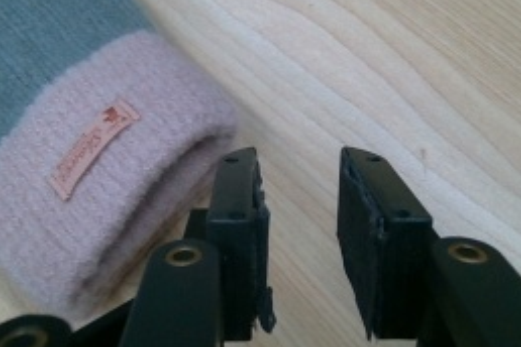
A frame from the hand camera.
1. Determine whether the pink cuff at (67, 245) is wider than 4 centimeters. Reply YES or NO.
YES.
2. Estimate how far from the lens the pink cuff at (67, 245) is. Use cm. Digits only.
11.7
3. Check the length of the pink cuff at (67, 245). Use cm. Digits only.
8.1
